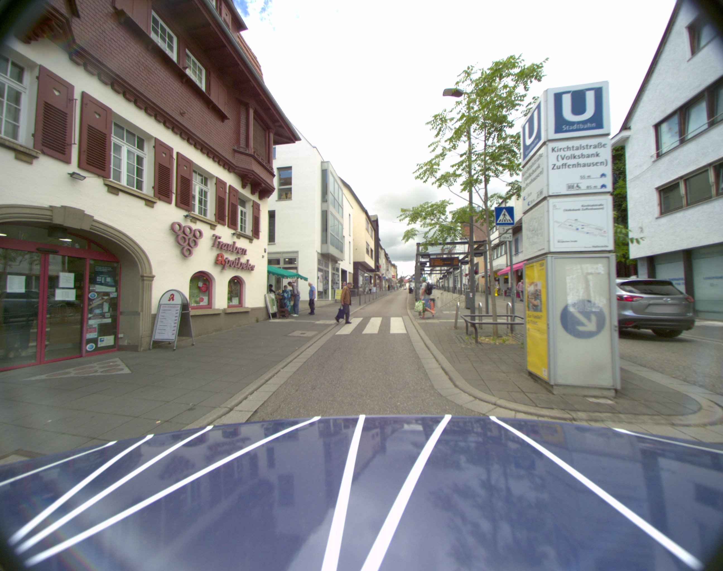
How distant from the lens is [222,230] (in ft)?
28.4

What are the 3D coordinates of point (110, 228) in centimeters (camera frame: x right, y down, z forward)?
(-539, -128, 543)

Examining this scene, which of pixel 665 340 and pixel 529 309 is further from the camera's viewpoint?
pixel 665 340

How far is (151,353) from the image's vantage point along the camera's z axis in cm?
619

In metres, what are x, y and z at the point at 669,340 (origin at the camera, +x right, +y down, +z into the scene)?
(7.94, 1.34, 6.57)

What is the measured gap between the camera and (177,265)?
7.00m

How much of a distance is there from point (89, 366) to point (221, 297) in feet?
12.2

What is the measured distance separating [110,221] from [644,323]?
1229cm

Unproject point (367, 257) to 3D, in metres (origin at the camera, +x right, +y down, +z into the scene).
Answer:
(0.68, -4.57, 37.77)

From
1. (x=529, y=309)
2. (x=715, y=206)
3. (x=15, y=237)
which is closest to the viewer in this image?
(x=529, y=309)

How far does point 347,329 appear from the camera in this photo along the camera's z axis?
32.1 ft

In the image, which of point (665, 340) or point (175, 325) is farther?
point (665, 340)

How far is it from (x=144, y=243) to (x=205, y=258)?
188cm

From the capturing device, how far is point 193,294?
26.1 feet

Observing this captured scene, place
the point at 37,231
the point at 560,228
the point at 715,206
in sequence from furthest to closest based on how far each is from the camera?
the point at 715,206
the point at 37,231
the point at 560,228

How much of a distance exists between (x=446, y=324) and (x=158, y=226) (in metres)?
9.19

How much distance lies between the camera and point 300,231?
57.1ft

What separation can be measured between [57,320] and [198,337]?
9.89ft

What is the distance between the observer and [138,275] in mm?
5973

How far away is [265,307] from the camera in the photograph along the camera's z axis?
11266mm

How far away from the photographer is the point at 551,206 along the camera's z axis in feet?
10.7

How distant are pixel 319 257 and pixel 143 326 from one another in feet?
41.0

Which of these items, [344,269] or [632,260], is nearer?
[632,260]
